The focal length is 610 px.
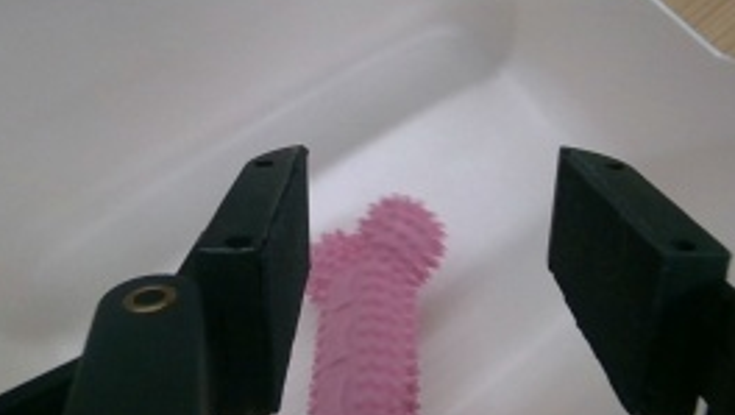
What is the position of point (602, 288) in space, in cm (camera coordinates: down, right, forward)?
(1.1, 3.4, 8.7)

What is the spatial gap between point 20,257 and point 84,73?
0.082 metres

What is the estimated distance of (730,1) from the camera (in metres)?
0.312

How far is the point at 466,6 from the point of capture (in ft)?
0.898

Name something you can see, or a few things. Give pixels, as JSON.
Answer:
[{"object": "pink spiked rubber bone-shaped toy", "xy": [374, 371]}]

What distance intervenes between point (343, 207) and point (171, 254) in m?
0.073

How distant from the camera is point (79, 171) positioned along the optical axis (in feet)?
0.766

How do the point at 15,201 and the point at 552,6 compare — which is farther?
the point at 552,6

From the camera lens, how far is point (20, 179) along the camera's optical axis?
0.215 meters

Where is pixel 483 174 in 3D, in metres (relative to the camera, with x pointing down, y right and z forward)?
(-0.015, 0.051, 0.266)

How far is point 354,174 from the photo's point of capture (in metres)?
0.263

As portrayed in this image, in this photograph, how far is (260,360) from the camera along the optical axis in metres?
0.079

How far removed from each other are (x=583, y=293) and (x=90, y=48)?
0.557ft

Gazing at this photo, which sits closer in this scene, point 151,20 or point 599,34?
point 151,20

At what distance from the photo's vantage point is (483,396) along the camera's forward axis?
0.236 meters

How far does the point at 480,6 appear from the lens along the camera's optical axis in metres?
0.271

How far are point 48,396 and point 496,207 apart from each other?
0.215m

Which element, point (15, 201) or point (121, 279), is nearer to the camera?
point (15, 201)
